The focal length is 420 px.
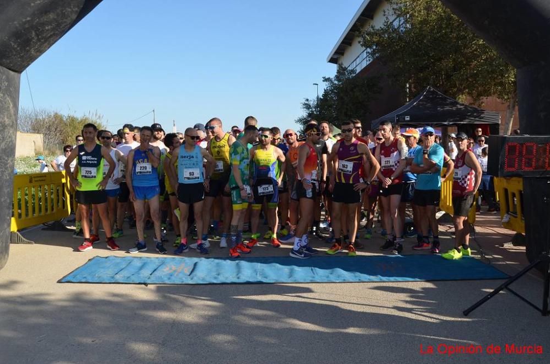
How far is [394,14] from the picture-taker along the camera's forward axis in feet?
73.3

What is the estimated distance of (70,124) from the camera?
48.6 meters

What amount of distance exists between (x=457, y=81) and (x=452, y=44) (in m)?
1.66

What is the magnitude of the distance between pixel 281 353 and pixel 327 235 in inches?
196

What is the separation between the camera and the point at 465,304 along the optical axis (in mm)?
4491

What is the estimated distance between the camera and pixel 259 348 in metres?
3.52

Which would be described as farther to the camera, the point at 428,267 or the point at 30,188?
the point at 30,188

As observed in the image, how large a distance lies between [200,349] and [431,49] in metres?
19.5

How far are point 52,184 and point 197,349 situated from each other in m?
7.05

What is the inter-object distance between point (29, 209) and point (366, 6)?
33579 mm

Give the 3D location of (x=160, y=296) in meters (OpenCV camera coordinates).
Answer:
(-1.30, 1.30, 4.79)

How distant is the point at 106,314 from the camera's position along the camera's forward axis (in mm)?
4259

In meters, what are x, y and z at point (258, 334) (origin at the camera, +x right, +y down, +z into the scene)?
(-0.15, 1.37, 3.79)

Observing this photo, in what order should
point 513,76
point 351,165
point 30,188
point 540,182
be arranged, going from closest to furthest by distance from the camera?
point 540,182, point 351,165, point 30,188, point 513,76

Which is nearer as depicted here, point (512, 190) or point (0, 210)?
point (0, 210)

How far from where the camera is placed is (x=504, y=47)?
17.8 feet

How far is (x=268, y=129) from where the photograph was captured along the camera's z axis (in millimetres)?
7215

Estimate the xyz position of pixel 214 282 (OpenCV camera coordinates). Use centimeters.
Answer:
(-74, 124, 521)

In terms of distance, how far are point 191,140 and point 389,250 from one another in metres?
3.70

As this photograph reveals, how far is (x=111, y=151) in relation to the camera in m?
7.63

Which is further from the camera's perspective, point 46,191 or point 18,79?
point 46,191

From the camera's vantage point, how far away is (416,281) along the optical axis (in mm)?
5276

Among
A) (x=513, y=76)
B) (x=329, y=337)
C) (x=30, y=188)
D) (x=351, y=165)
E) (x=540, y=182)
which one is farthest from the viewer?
(x=513, y=76)
